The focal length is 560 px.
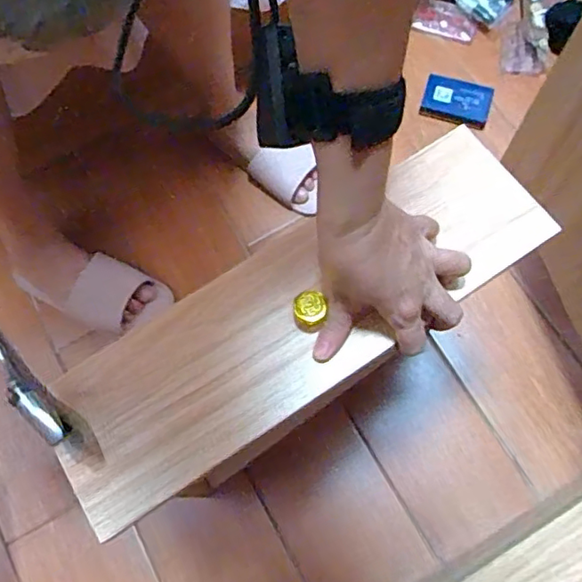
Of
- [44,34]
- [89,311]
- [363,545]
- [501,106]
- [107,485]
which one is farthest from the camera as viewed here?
[501,106]

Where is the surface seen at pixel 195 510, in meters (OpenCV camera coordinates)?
(-0.122, 0.280, 0.719)

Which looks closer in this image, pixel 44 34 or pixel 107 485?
pixel 107 485

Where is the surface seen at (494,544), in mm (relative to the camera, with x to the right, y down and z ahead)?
(251, 313, 696)

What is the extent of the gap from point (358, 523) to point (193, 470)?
397mm

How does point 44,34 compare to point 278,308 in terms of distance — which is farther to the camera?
point 44,34

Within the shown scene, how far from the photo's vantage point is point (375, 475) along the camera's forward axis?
0.730 metres

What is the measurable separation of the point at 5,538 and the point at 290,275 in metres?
0.570

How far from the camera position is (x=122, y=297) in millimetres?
788

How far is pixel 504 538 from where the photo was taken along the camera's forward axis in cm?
69.7

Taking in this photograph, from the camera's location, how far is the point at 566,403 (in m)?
0.752

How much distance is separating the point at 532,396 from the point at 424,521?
0.221 meters

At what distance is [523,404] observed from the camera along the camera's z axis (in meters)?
0.754

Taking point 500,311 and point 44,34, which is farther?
point 500,311

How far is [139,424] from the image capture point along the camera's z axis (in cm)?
39.9

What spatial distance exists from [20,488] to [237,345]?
19.66 inches

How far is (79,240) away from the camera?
791 mm

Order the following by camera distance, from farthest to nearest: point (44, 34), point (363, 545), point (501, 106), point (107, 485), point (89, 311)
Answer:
point (501, 106) > point (89, 311) > point (363, 545) > point (44, 34) > point (107, 485)

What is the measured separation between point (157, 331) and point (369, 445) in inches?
16.10

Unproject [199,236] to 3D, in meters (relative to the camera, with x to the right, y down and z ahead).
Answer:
(-0.137, -0.082, 0.846)

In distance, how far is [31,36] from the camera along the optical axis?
1.552ft

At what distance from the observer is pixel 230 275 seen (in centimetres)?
43.8

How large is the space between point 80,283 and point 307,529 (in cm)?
44.4
